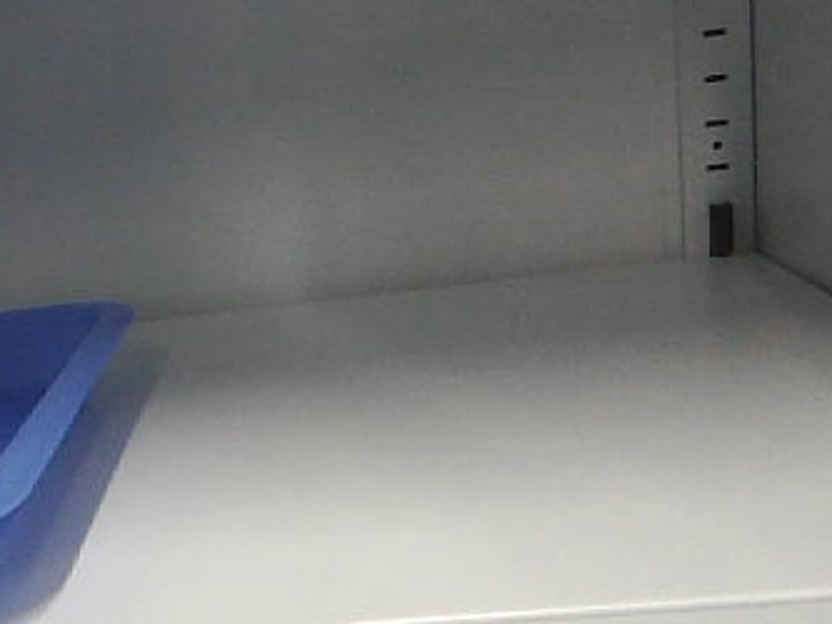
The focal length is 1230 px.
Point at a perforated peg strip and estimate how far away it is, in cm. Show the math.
Location: (720, 53)
Opposite edges: (679, 61), (749, 60)
Size in pixels = sqrt((749 - 679)^2 + (61 - 60)^2) = 70 px
Physical size: about 3.0 cm
Distance = focal length * physical size / size in pixels = 1230 * 3.0 / 70 = 52.7 cm
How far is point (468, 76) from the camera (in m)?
0.58
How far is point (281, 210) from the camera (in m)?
0.60
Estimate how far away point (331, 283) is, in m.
0.61
